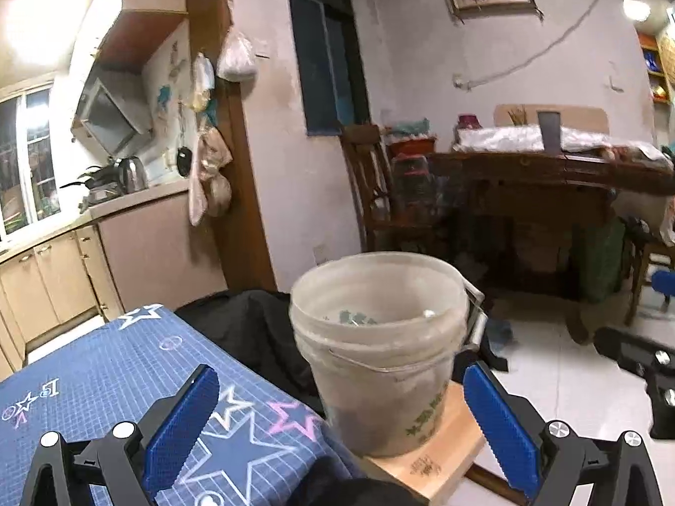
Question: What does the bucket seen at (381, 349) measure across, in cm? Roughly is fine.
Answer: approx. 20cm

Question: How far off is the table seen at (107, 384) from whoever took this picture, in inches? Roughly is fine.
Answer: approx. 13in

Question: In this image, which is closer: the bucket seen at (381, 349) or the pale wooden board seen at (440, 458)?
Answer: the bucket

